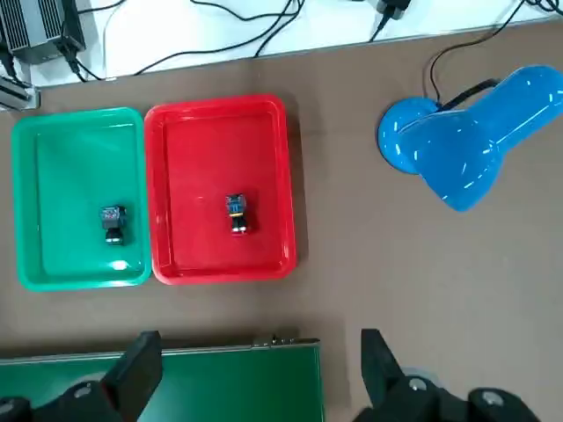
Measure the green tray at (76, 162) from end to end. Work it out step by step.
Actual size ≈ 33.0 cm
Endpoints: (75, 112), (85, 288)
Size in pixels = sqrt((85 - 75)^2 + (288 - 112)^2) = 176 px
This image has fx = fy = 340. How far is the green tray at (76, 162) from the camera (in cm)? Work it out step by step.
Distance from the camera = focal length * actual size / size in pixels = 340 * 33.0 / 176 = 63.8 cm
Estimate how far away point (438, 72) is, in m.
0.621
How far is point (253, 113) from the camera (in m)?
0.635
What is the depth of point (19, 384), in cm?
59.3
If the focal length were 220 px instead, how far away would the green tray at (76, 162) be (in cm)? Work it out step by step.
Distance from the camera = focal length * actual size / size in pixels = 220 * 33.0 / 176 = 41.2 cm
